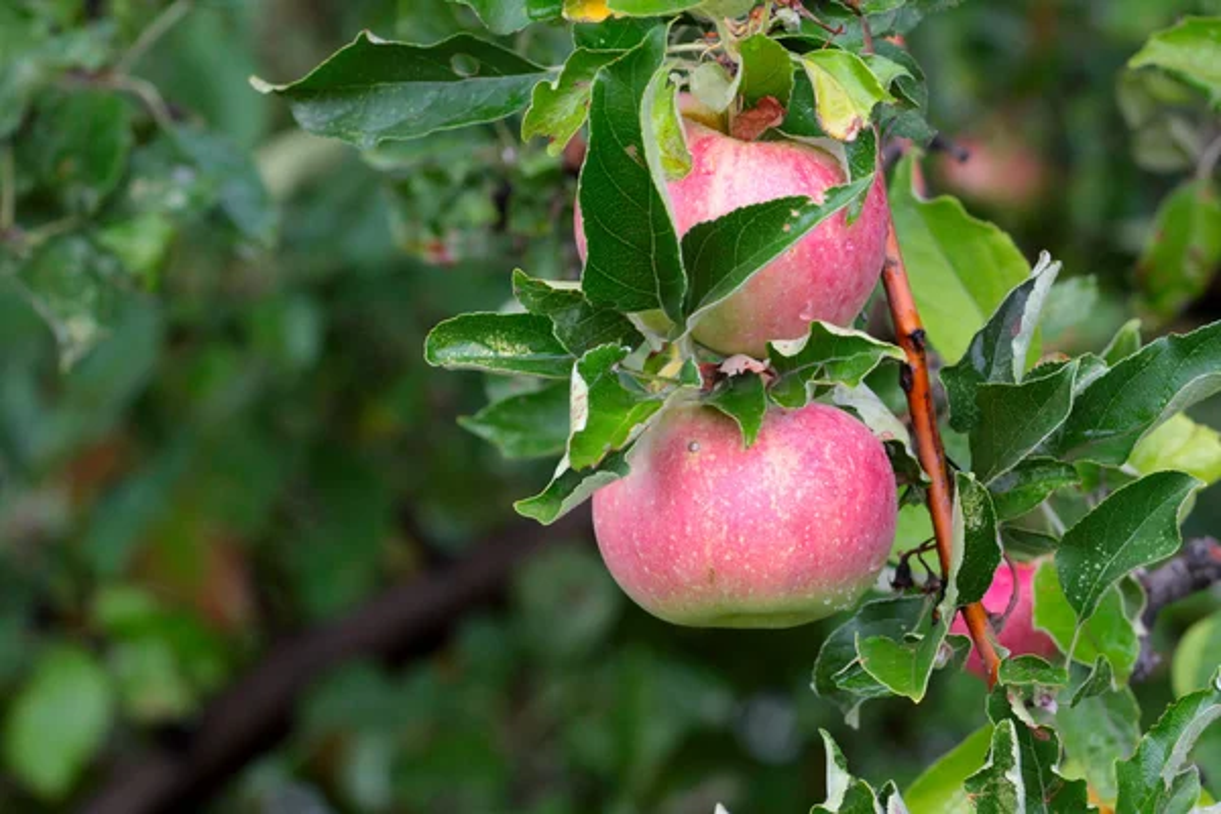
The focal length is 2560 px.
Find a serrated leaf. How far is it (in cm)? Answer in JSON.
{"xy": [408, 88], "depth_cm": 66.7}
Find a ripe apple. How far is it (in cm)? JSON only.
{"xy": [792, 273], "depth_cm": 61.2}
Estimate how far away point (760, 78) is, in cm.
61.3
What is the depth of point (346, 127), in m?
0.663
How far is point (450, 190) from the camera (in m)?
0.885
